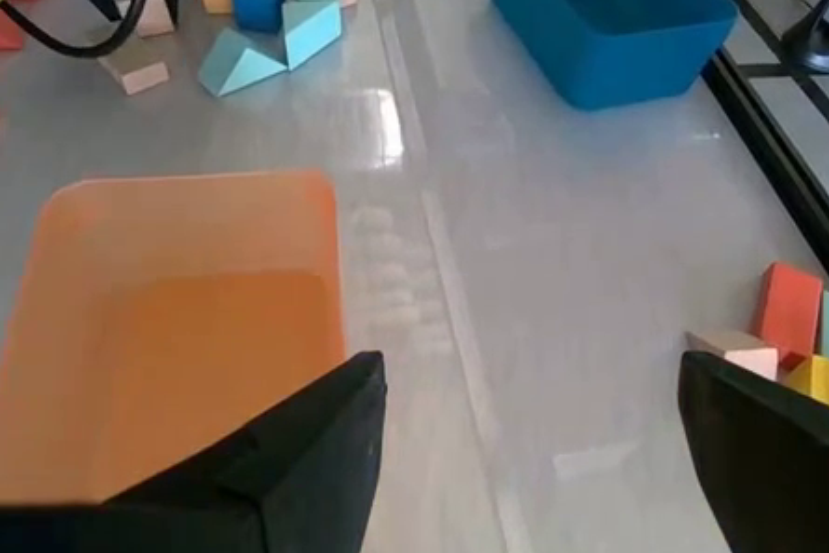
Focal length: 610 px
### Which side of the light blue block at (235, 66) is its near side to the gripper, left or right, as the camera sees it? Return JSON.
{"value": "right"}

### If the photo is flipped horizontally, on which side of the tan block at (736, 339) would the light blue block at (235, 66) appear: left or right? Return JSON.
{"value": "right"}

### On which side should I place a label so it stays clear of the tan block at (736, 339), left or right? Return JSON.
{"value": "left"}

### If paint floods the photo upward from the bottom, does the tan block at (736, 339) stay clear of it longer than the light blue block at (235, 66)? Return JSON.
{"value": "no"}

